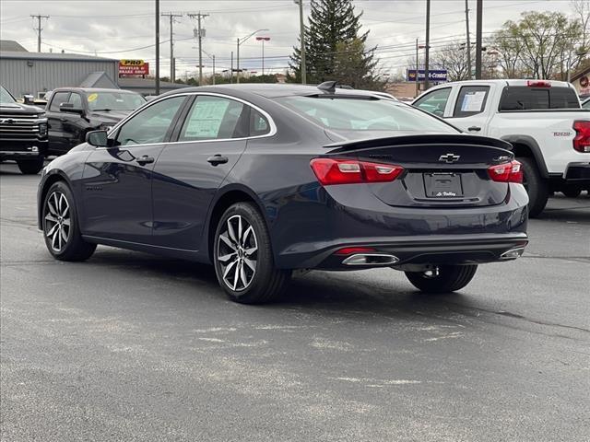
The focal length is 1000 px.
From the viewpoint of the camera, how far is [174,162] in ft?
25.8

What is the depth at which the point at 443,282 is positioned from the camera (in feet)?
25.8

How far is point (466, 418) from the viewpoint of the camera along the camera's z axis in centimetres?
457

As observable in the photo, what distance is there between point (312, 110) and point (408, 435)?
11.5 ft

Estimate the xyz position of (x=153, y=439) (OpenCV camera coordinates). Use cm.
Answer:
(-61, 94, 431)

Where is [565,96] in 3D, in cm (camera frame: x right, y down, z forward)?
(412, -190, 1530)

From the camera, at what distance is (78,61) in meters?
74.4

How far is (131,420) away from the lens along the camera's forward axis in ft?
15.0

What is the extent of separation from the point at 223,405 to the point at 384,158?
7.90 ft

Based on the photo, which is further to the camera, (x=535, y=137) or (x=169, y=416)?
(x=535, y=137)

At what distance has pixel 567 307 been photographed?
7359 millimetres

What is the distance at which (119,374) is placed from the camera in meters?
5.36

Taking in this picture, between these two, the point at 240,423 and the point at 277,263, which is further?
the point at 277,263

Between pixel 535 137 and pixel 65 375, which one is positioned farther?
pixel 535 137

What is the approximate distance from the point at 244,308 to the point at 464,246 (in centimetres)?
161

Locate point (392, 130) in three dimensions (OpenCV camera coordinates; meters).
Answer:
(0.70, -0.66, 7.25)

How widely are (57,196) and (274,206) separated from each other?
10.7 feet

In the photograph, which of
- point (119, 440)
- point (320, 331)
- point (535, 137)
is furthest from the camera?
point (535, 137)

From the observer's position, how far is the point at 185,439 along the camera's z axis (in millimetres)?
4305

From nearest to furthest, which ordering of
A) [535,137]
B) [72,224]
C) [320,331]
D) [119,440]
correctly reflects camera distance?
[119,440], [320,331], [72,224], [535,137]

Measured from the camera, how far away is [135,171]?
27.4 ft

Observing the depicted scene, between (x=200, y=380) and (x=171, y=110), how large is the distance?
3.59m

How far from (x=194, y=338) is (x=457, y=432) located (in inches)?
90.5
